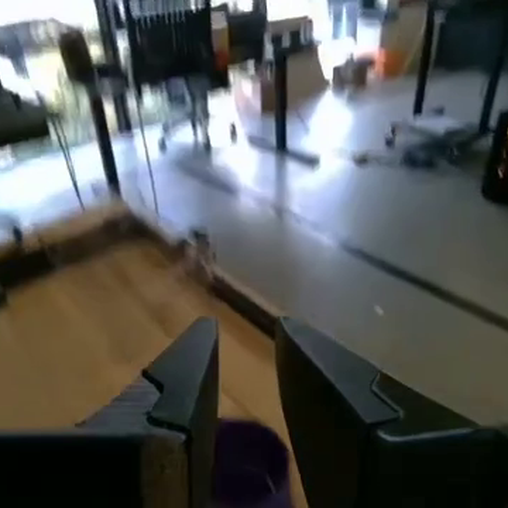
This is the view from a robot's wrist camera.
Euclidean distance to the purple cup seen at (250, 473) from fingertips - 13.4 inches
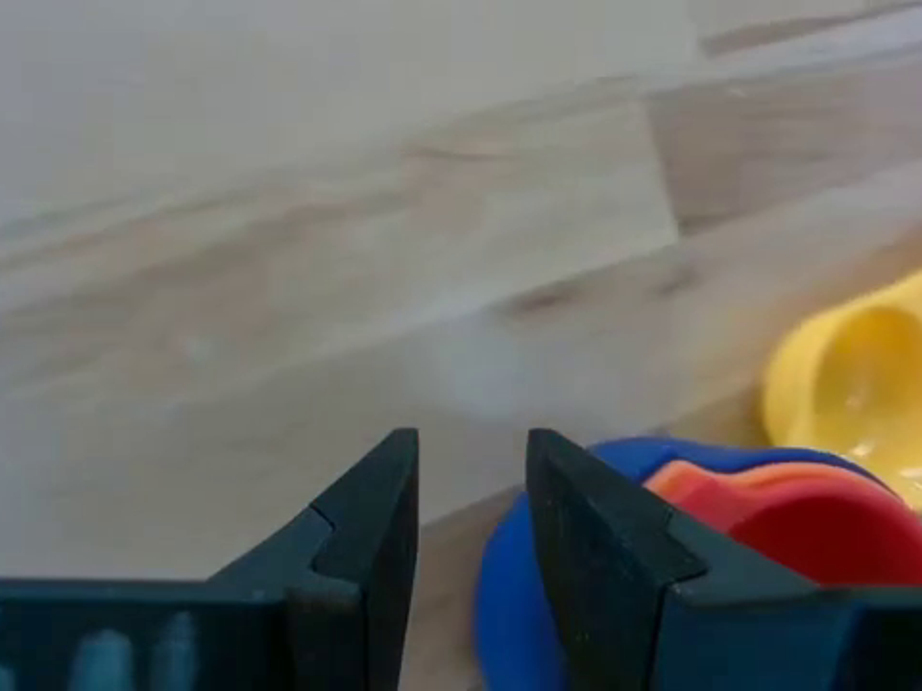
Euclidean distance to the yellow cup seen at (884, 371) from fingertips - 5.0 inches
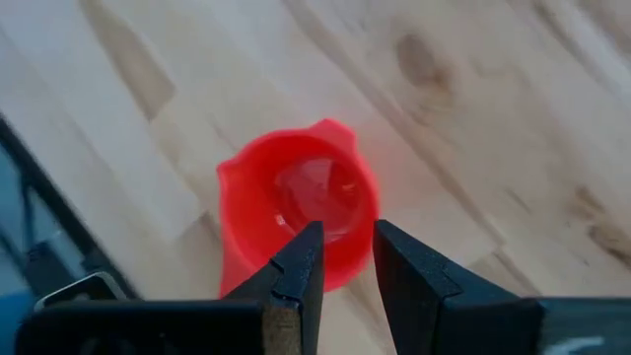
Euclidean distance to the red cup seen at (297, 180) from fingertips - 3.0 inches
